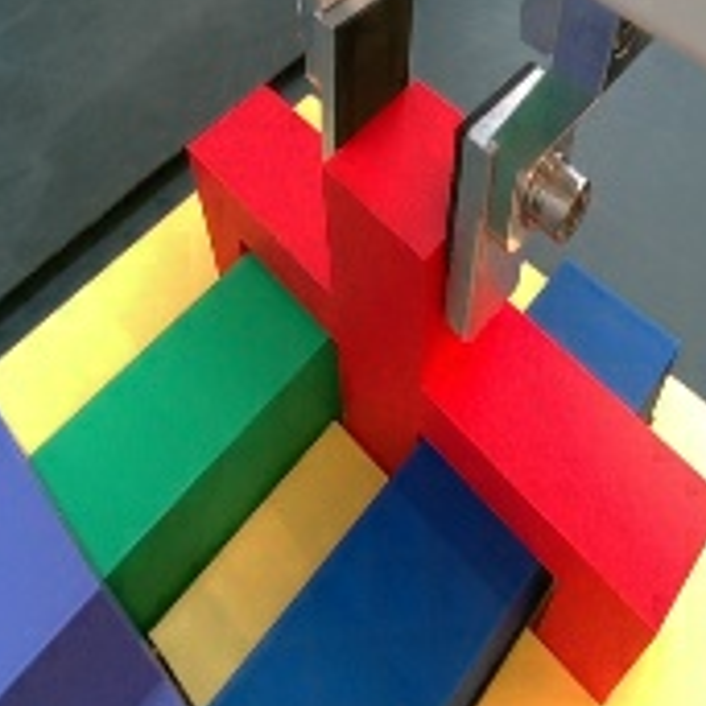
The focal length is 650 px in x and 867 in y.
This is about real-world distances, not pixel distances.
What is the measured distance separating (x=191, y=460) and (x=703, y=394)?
20.6cm

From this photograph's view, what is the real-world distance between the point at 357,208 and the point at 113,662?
3.09 inches

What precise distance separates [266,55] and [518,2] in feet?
0.526

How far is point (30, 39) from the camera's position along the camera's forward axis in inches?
12.09

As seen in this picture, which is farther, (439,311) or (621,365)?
(621,365)

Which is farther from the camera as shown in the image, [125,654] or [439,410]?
[439,410]

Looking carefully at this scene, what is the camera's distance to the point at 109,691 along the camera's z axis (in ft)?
0.378

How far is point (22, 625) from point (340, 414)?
0.113 metres

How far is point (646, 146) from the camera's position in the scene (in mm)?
330

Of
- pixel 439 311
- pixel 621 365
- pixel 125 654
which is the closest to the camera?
pixel 125 654

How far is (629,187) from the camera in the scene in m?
0.317

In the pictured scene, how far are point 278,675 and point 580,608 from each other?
0.067m

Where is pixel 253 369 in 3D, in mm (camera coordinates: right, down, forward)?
(-27, 3, 179)

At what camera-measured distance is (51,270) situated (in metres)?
0.320

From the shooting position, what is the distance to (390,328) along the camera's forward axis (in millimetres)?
148

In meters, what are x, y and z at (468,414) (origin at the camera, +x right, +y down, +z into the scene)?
(0.026, 0.011, 0.146)

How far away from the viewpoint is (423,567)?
14.9 centimetres

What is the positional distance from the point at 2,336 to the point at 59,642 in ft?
0.780

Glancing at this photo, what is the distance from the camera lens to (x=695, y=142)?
0.329 meters

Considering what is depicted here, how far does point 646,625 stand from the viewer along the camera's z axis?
123mm

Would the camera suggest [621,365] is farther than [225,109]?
No

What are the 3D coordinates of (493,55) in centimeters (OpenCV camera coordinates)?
(8.2, -13.0, 37.5)

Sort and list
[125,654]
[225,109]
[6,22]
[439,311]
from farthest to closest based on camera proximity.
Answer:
[225,109], [6,22], [439,311], [125,654]
